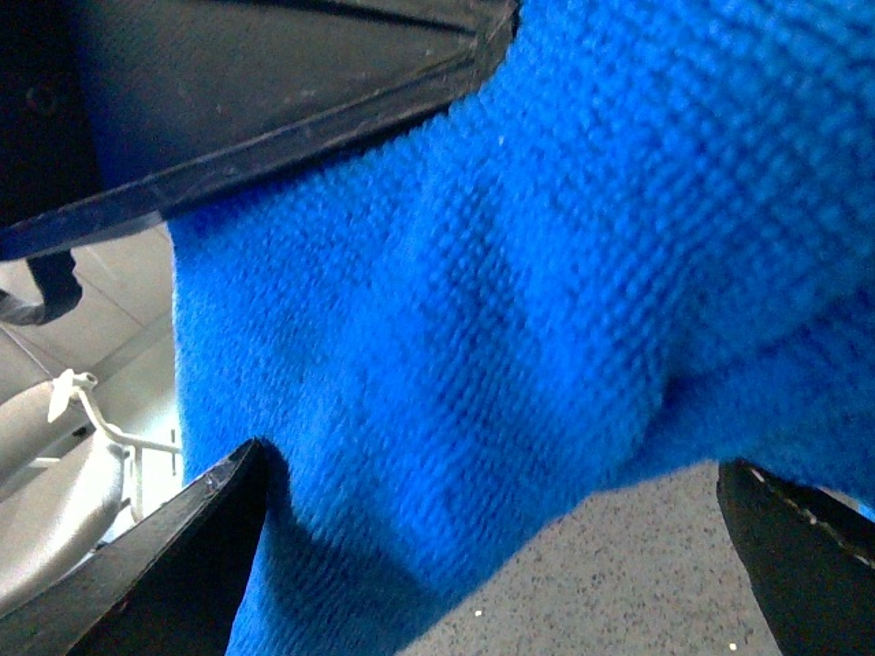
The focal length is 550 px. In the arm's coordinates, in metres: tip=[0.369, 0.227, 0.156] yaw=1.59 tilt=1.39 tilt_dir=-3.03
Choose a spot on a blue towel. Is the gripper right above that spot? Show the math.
Blue towel: at (594, 283)
Going straight down, the gripper lands at: (480, 456)
Error right in the picture ≈ 0.030 m
Error up in the picture ≈ -0.016 m, ignoring height (the point only appears above the landing spot because of the viewpoint)
Picture right, in the arm's axes = (cos(yaw), sin(yaw)) = (cos(1.59), sin(1.59)) = (-0.019, 1.000)
Picture up, in the arm's axes = (-sin(yaw), cos(yaw)) = (-1.000, -0.019)
Move = error right * picture right + error up * picture up = 0.030 * (-0.019, 1.000) + (-0.016) * (-1.000, -0.019) = (0.015, 0.030) m
Target = tip + move = (0.369, 0.227) + (0.015, 0.030) = (0.384, 0.257) m
Length of the move = sqrt(0.015^2 + 0.030^2) = 0.034 m
Lined up (within 0.02 m)? 0.034 >= 0.02, so no
